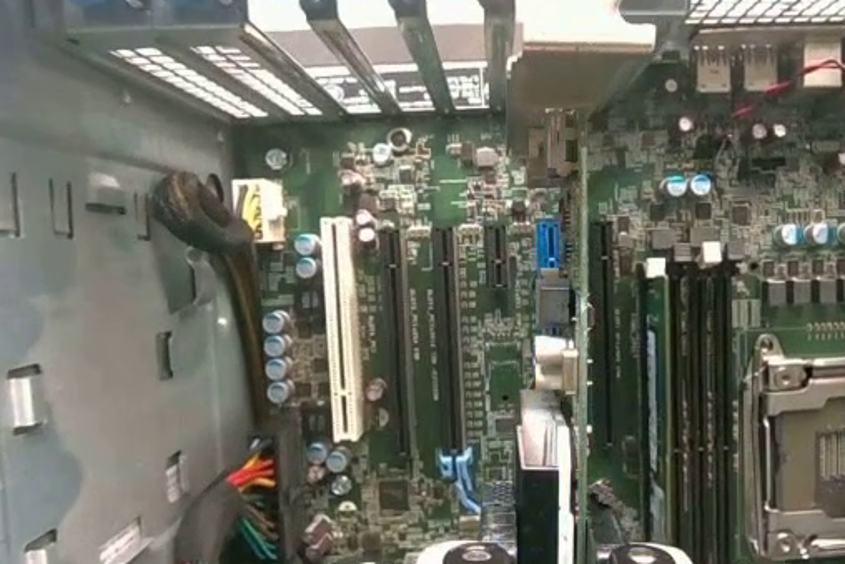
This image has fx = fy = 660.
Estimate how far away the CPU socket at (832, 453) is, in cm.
27.9
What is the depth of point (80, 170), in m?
0.164
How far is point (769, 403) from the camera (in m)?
0.262
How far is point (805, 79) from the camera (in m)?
0.231
